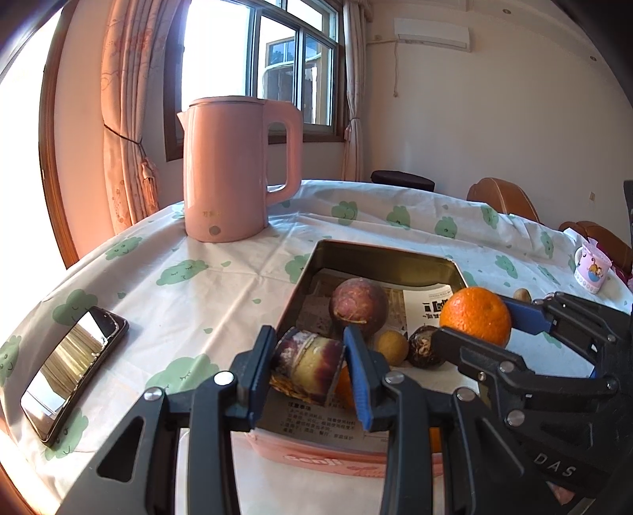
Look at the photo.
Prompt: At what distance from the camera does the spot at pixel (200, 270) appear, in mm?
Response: 275

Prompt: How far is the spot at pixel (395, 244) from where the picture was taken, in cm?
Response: 34.0

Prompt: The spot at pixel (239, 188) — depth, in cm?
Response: 32.2

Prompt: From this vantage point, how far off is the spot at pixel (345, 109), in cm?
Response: 194.6

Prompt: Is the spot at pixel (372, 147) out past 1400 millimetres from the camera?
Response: yep

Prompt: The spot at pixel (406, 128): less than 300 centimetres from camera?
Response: yep

